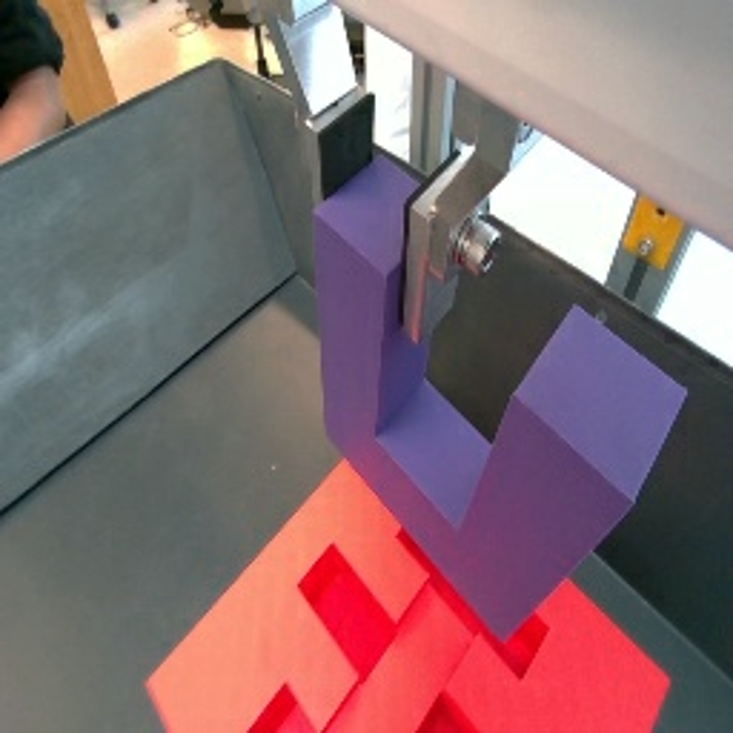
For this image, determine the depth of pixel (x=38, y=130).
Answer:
It's about 74.5 centimetres away.
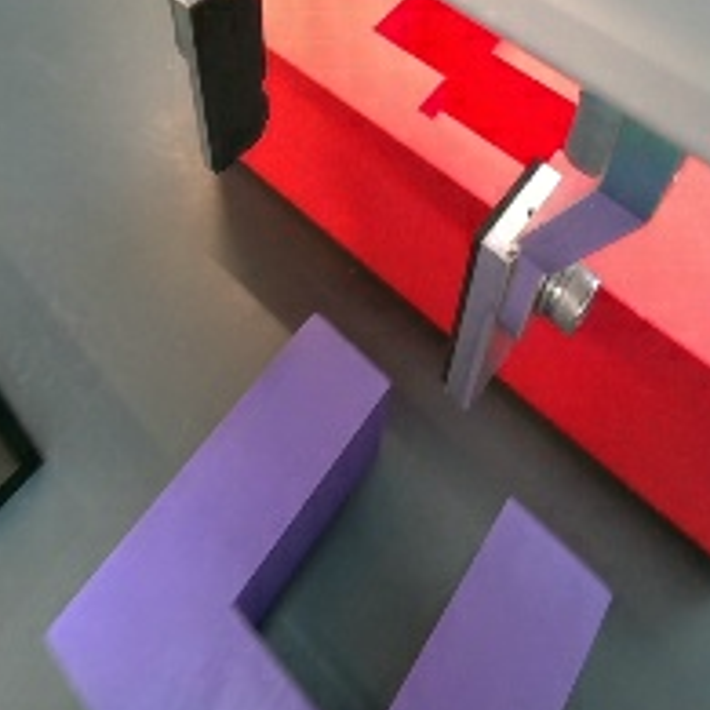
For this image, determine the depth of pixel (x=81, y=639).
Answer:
It's about 13.0 centimetres away.
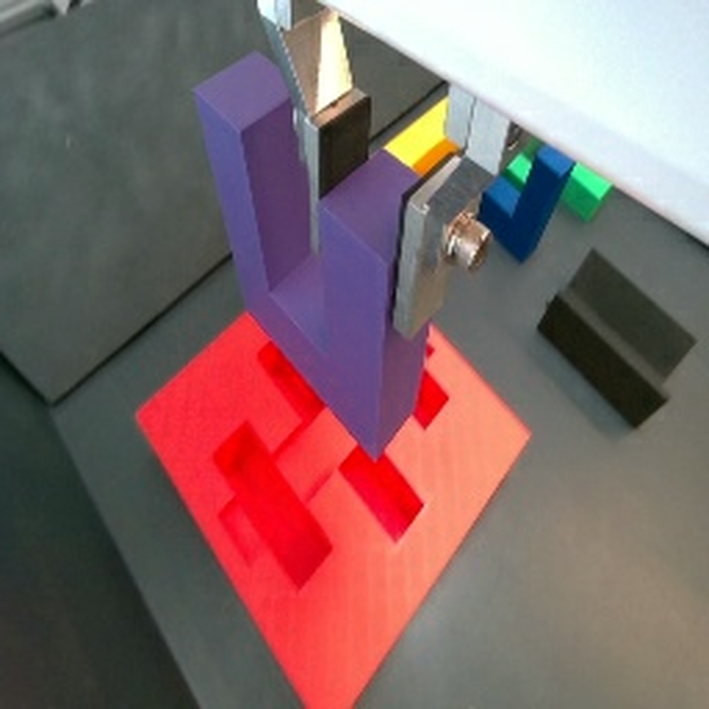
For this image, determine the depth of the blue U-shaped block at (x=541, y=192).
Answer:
It's about 43.6 centimetres away.
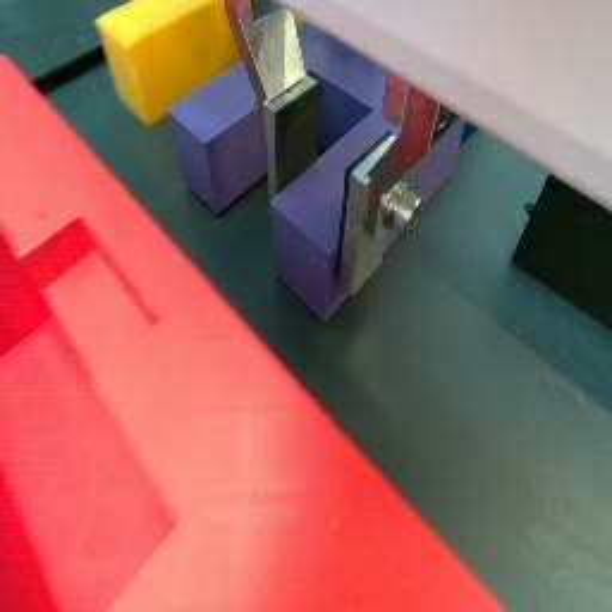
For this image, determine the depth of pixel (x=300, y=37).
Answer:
It's about 21.9 centimetres away.
